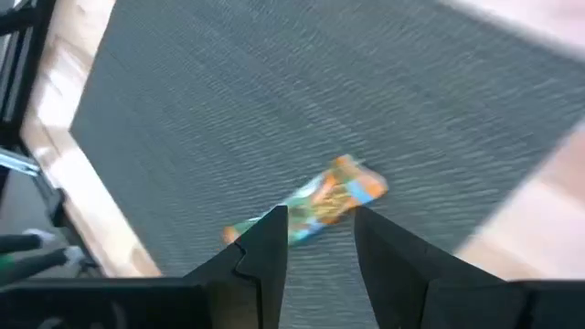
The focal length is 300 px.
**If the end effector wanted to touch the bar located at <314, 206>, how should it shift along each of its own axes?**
0.5 centimetres right, then 4.9 centimetres down, then 10.2 centimetres forward.

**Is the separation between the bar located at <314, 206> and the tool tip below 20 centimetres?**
Yes.

